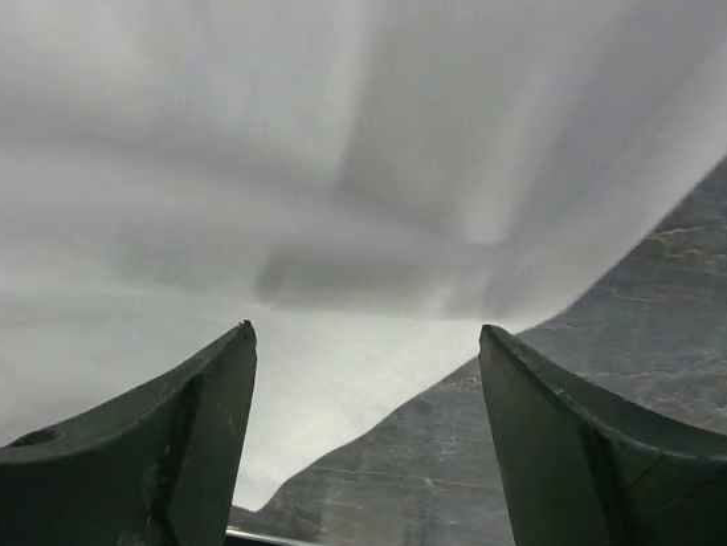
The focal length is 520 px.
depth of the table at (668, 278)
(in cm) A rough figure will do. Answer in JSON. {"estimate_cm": 15}
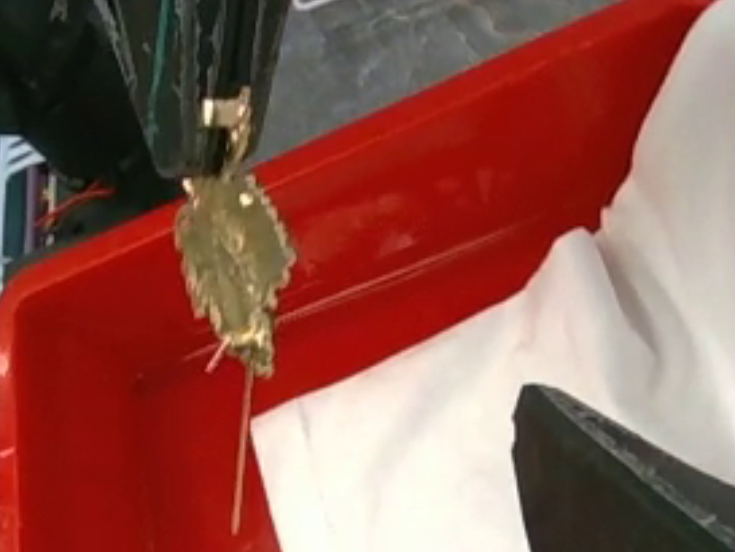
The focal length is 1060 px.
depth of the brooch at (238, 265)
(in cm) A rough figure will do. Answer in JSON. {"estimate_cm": 16}
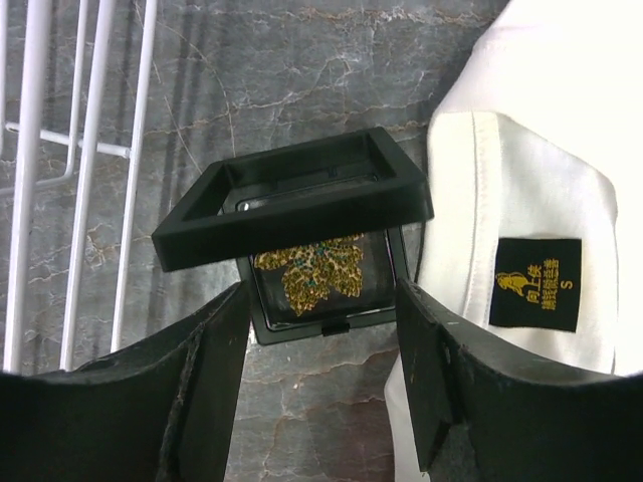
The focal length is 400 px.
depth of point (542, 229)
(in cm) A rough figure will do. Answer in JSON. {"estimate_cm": 16}
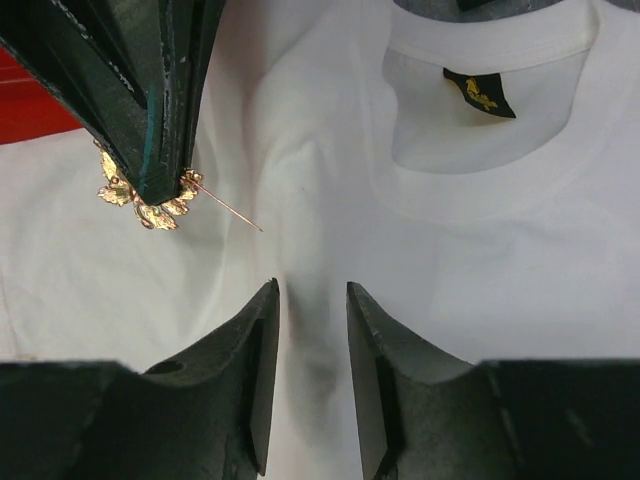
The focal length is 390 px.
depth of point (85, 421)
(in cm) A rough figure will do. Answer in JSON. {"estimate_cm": 3}
